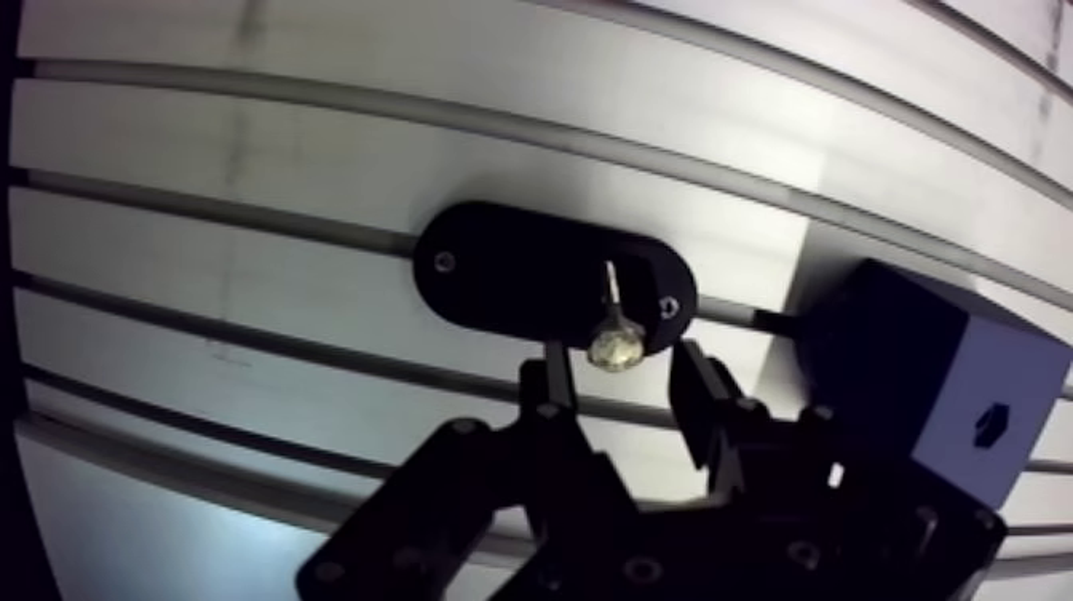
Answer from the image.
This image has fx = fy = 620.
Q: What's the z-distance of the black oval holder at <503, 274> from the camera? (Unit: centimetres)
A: 21.3cm
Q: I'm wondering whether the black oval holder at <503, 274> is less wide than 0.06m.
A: yes
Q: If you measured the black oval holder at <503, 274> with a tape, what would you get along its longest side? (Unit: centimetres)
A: 10.5cm
